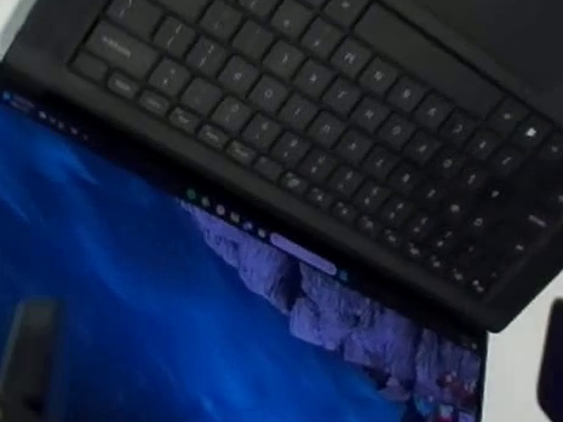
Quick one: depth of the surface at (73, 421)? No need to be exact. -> 15 inches or so.
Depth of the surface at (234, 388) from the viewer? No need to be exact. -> About 18 inches.
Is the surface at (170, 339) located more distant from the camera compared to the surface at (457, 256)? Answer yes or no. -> No
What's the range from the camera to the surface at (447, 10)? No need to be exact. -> Approximately 18 inches.
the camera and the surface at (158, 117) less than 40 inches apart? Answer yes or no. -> Yes
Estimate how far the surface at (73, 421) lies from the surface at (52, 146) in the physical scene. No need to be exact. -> Estimated: 5 inches.
